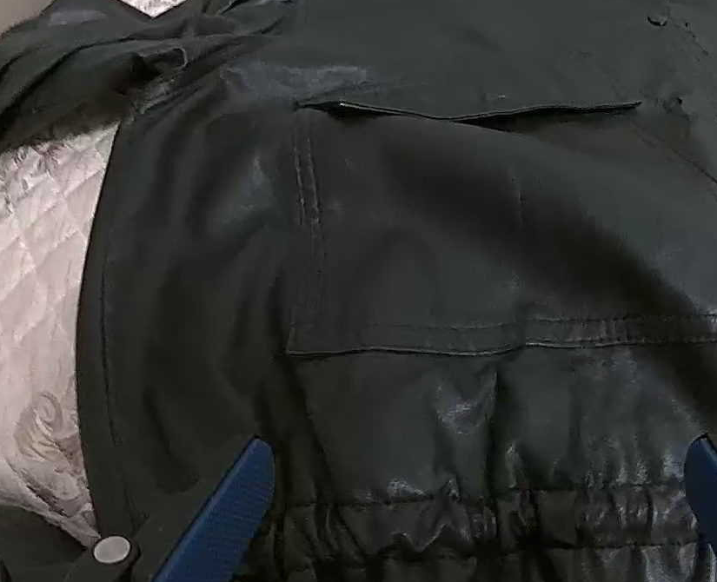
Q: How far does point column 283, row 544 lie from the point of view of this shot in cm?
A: 14.0cm
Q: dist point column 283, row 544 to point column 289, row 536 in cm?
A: 0.3cm
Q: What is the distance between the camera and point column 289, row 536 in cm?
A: 14.1cm
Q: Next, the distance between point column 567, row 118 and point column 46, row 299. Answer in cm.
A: 24.5cm
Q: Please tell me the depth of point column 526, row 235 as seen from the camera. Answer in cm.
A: 17.6cm
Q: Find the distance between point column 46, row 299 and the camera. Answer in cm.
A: 20.5cm
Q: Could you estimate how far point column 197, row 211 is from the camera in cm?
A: 21.0cm
